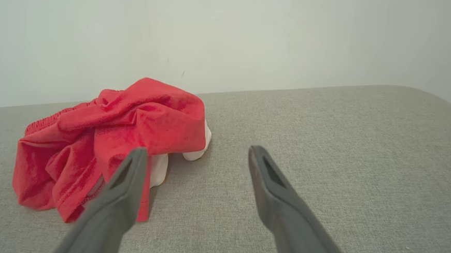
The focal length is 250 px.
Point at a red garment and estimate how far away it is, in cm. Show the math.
Location: (76, 144)
Opposite edges: (16, 192), (191, 94)
Apparent span = sqrt((191 - 16)^2 + (192 - 94)^2) = 201 px
True span: about 20.6 cm
Distance = focal length * true span / apparent span = 250 * 20.6 / 201 = 25.6 cm
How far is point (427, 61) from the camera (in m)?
0.587
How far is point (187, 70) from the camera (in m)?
0.671
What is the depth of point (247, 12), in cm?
58.7
